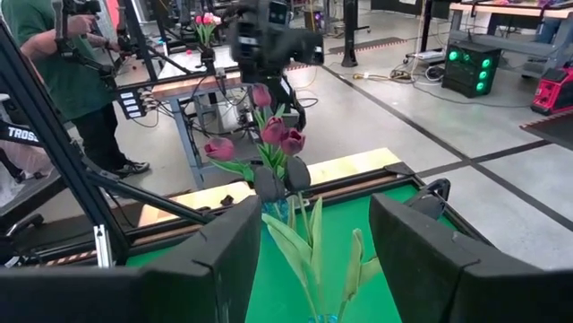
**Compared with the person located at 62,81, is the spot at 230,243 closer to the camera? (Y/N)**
Y

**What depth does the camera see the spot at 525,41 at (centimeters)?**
264 cm

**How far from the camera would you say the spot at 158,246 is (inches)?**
26 in

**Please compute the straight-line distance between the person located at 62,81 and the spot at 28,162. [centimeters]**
156 cm

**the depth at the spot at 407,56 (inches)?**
157 in

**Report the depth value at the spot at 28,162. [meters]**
2.59 m

